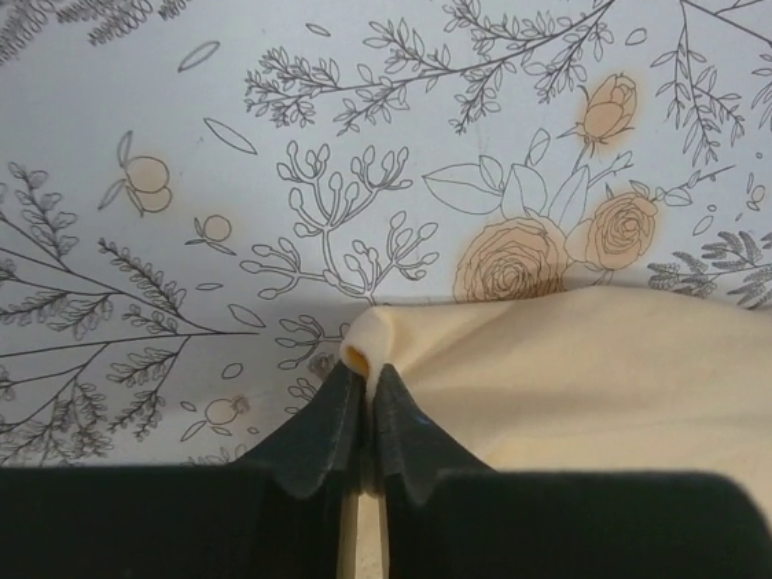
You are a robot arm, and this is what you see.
How far are the pincers' tips from the cream cloth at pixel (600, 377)? No need to be exact. Tell me briefly.
Distance is 88 mm.
